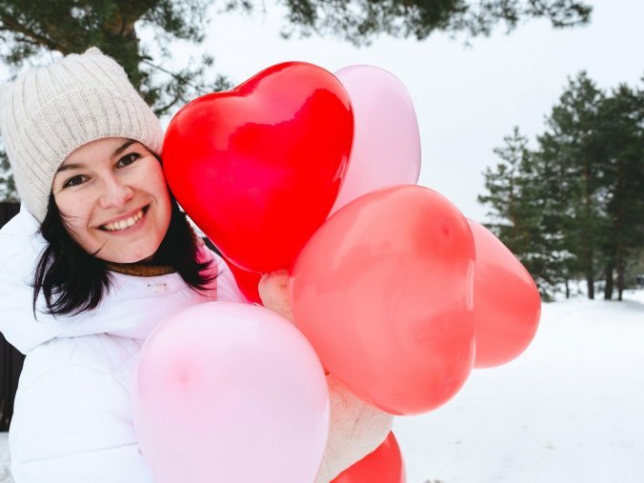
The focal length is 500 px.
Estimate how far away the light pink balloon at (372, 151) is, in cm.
115.6
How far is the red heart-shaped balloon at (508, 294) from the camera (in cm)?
117.8
